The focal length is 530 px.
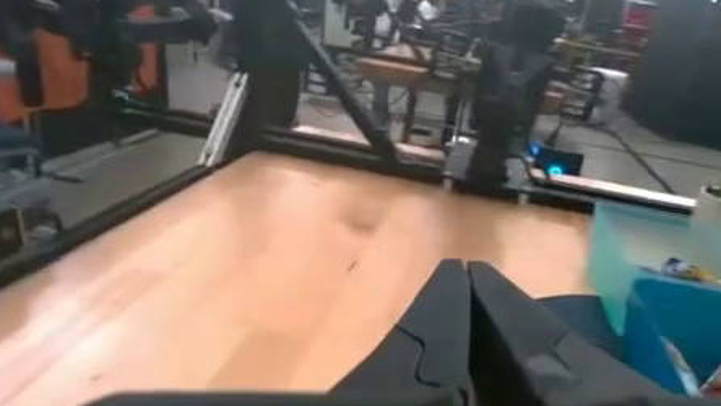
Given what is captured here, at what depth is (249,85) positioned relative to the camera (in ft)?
2.619

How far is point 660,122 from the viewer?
4.698m

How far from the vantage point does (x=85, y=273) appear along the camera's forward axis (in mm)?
452

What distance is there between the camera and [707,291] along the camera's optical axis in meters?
0.384

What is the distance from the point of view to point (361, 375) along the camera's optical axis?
63mm

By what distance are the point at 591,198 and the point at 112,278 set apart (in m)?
0.627

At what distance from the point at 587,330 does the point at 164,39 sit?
835mm

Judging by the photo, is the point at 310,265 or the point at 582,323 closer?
the point at 582,323

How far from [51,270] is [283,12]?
1.608 ft

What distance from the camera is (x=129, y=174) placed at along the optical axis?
67.1 cm

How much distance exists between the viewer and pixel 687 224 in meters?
0.564

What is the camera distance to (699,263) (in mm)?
566

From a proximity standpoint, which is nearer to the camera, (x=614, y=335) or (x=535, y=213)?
(x=614, y=335)

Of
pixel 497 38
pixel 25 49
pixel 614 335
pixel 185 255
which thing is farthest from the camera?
pixel 25 49

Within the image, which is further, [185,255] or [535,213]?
[535,213]

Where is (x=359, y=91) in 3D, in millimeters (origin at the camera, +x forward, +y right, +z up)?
(778, 1, 164)

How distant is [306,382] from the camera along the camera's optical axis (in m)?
0.352

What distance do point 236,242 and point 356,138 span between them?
37.3cm

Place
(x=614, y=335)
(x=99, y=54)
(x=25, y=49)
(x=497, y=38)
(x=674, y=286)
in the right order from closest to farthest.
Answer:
(x=674, y=286)
(x=614, y=335)
(x=497, y=38)
(x=25, y=49)
(x=99, y=54)

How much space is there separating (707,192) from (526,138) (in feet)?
0.818

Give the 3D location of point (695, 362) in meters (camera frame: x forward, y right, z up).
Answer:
(0.403, 0.277, -0.132)

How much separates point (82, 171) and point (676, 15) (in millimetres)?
5176

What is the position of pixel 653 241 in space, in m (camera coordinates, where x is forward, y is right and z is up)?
(0.576, 0.342, -0.044)
